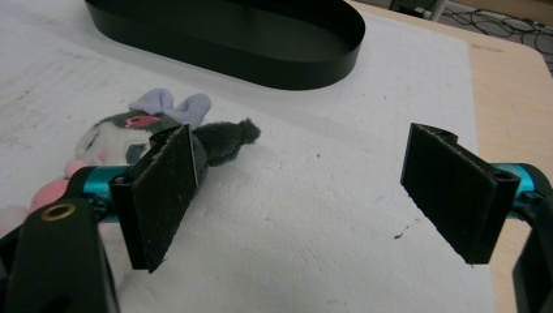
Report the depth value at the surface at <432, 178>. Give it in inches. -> Close to 3.6 in.
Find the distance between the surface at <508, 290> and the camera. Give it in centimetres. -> Somewhere near 16.8 cm.
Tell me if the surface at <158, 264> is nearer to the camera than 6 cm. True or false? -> false
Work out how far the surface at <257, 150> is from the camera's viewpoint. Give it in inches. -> That's 8.2 in.
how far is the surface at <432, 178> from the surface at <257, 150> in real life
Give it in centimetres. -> Around 13.4 cm.
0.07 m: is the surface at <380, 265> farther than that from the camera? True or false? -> true
